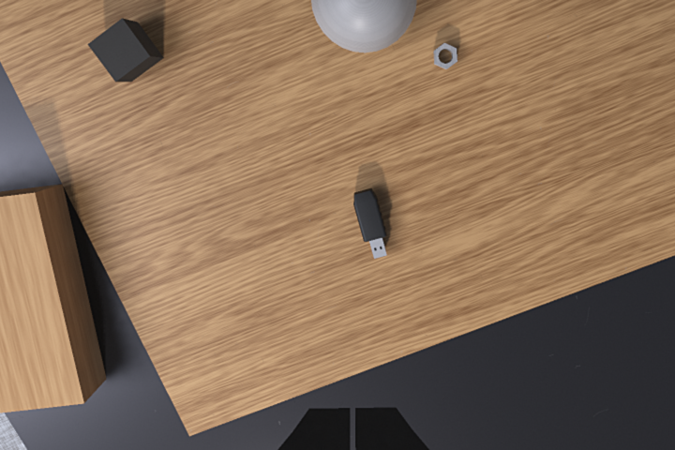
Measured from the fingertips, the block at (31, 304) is 0.346 metres away.
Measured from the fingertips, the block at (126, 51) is 0.319 metres away.
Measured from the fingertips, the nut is 0.310 metres away.
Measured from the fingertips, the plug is 0.293 metres away.
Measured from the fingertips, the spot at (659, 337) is 0.374 metres away.
